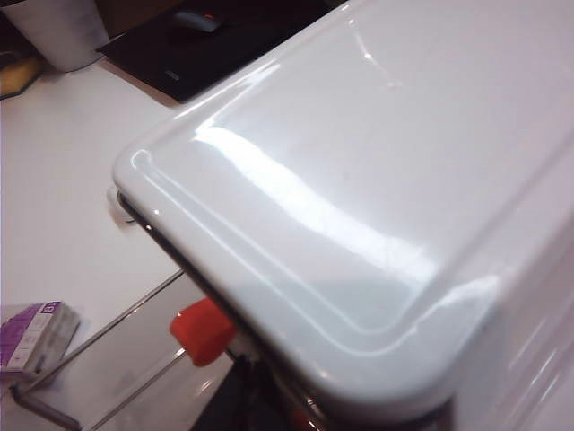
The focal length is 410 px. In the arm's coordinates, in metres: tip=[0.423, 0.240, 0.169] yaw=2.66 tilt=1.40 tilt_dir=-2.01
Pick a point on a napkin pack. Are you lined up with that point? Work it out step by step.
Napkin pack: pixel (35, 334)
Spot straight below the gripper: (254, 373)
Gap right in the picture ≈ -0.202 m
Gap up in the picture ≈ 0.106 m
Picture right, in the arm's axes = (cos(yaw), sin(yaw)) = (cos(2.66), sin(2.66)) = (-0.886, 0.463)
Picture up, in the arm's axes = (-sin(yaw), cos(yaw)) = (-0.463, -0.886)
Move = gap right × picture right + gap up × picture up = -0.202 × (-0.886, 0.463) + 0.106 × (-0.463, -0.886) = (0.130, -0.187) m
Goal = tip + move = (0.423, 0.240) + (0.130, -0.187) = (0.553, 0.053) m
Length of the move = √(0.130² + (-0.187)²) = 0.228 m
Lined up (within 0.02 m)? 0.228 ≥ 0.02, so no
